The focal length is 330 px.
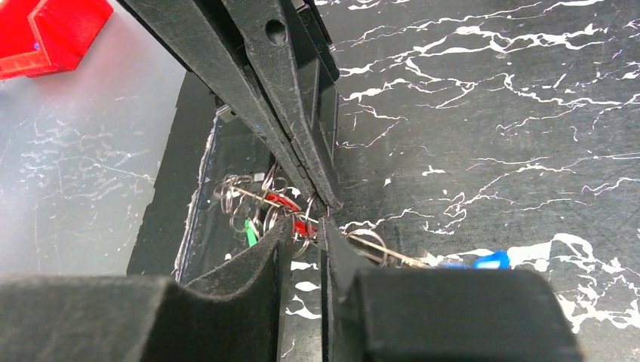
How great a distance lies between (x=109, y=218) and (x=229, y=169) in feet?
0.421

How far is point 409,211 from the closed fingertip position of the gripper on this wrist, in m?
0.115

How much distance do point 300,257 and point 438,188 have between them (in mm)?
115

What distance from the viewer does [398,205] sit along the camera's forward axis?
0.795ft

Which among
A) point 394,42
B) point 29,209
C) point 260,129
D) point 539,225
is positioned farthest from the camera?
point 29,209

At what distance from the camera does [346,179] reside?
26.5cm

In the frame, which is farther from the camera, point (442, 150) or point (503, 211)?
point (442, 150)

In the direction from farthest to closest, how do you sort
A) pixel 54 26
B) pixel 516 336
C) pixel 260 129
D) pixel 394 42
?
pixel 54 26 → pixel 394 42 → pixel 260 129 → pixel 516 336

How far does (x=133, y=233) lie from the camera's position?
0.978 feet

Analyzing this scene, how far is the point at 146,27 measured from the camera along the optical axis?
0.129 meters

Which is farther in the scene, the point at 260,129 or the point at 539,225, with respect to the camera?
the point at 539,225

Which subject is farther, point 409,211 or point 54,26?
point 54,26

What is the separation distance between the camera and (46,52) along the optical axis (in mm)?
446

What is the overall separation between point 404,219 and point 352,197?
0.143ft

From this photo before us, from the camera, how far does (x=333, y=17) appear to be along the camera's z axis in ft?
1.233

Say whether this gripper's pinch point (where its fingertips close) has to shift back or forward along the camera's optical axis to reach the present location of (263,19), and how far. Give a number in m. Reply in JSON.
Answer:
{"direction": "back", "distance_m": 0.022}

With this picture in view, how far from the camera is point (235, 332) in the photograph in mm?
54

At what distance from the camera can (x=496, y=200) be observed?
225 mm

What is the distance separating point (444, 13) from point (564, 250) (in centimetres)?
25.2

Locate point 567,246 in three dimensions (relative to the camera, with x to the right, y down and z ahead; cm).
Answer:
(15.2, 3.8, 19.9)

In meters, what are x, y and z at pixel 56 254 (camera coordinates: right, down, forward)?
(-0.255, 0.068, 0.313)

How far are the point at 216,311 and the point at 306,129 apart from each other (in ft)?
0.338

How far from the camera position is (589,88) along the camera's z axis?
0.810 ft

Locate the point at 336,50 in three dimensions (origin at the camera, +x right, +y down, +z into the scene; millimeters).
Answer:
(17, -143, 347)

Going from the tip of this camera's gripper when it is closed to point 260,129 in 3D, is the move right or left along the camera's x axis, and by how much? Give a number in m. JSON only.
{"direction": "left", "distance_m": 0.019}

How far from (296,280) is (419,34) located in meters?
0.263

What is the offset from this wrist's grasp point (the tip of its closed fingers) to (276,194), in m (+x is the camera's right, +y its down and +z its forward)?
(-0.029, -0.009, 0.126)
